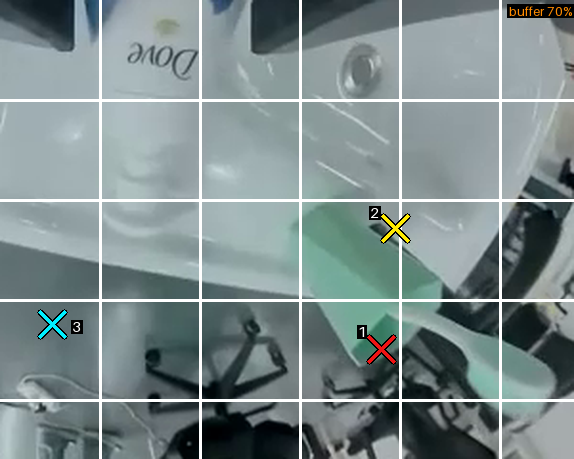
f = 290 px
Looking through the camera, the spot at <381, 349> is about 0.193 m away.
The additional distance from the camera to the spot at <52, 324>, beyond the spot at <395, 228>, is 0.453 m.
